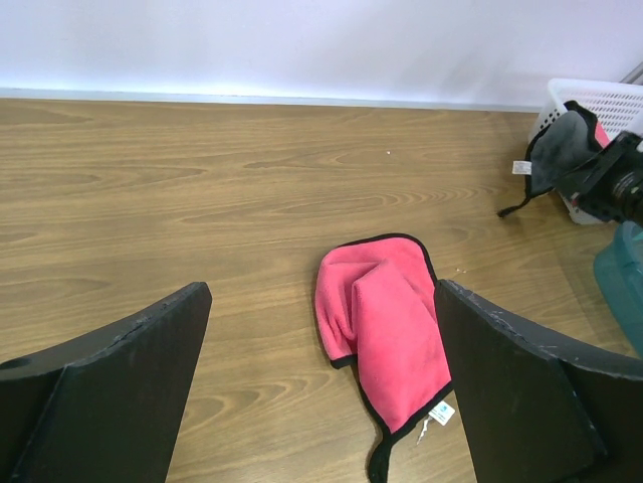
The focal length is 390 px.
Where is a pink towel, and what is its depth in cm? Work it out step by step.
Pixel: (376, 282)
Edge pixels: (362, 241), (408, 431)
Size in the image = sqrt((408 - 362)^2 + (431 - 241)^2) = 195 px
Actual size ≈ 22.6 cm
Distance from the camera = focal length * actual size / size in the image = 390 * 22.6 / 195 = 45.2 cm
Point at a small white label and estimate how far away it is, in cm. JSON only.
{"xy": [520, 166], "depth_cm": 58.2}
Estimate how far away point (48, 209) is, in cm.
42.7
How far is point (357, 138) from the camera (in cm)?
60.8
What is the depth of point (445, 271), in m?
0.531
